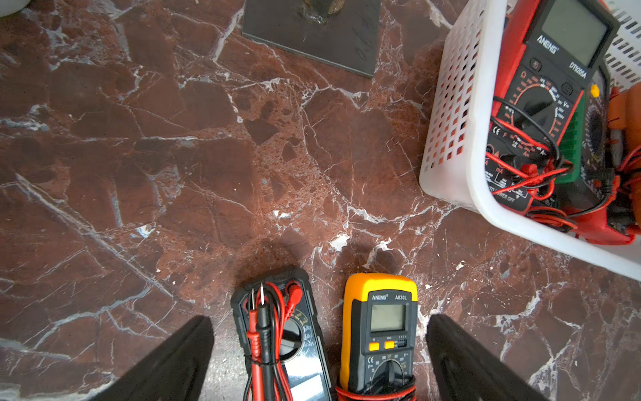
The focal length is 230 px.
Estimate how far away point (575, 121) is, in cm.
22.2
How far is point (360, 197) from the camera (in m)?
0.241
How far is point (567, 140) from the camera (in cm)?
22.3
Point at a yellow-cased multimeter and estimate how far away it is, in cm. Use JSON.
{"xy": [381, 297], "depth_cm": 20.1}
